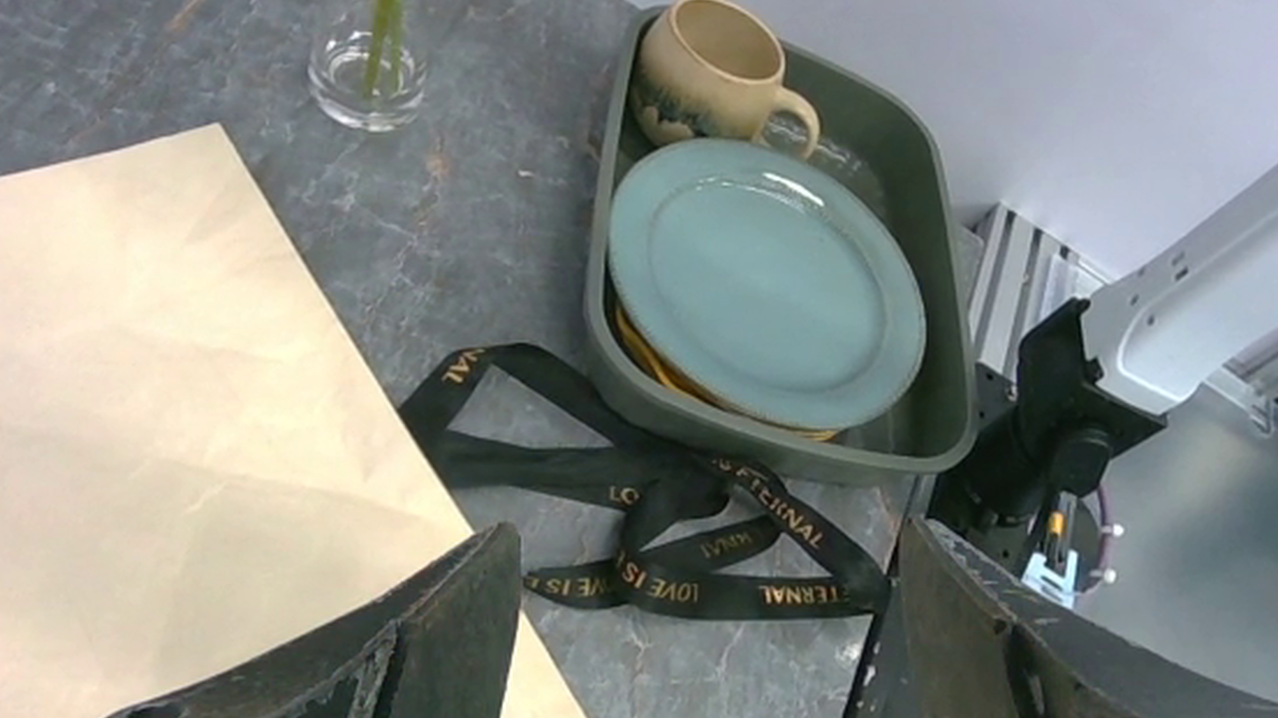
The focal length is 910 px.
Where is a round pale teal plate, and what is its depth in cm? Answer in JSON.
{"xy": [755, 272], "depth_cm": 58.8}
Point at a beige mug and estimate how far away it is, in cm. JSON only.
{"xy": [709, 72], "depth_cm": 58.2}
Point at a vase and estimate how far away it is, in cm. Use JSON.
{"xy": [369, 52], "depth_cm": 53.4}
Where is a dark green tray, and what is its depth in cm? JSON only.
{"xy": [878, 149], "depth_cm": 72.5}
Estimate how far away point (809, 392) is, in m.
0.55
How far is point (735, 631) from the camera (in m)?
0.49
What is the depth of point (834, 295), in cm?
60.6
